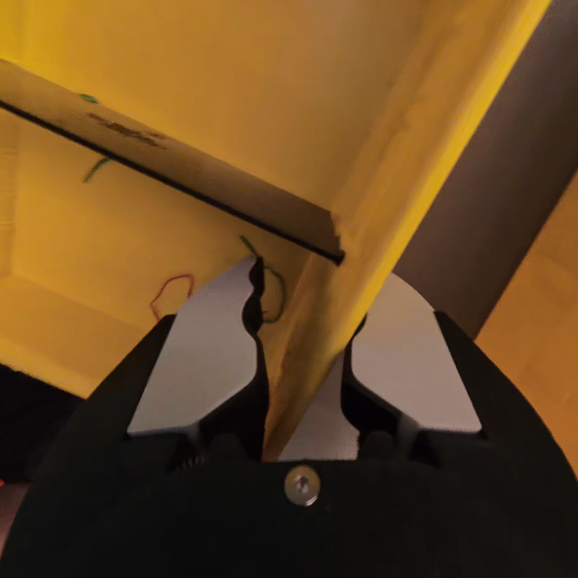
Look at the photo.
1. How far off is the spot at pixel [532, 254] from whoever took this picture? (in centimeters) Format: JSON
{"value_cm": 14.8}
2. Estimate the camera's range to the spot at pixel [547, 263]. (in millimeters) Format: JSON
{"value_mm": 135}
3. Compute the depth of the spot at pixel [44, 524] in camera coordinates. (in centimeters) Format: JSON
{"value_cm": 5.4}
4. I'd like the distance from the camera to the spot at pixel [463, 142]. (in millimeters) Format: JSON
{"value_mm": 59}
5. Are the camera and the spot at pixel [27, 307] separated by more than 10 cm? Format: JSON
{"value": true}
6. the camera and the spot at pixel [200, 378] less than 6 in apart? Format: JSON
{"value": true}
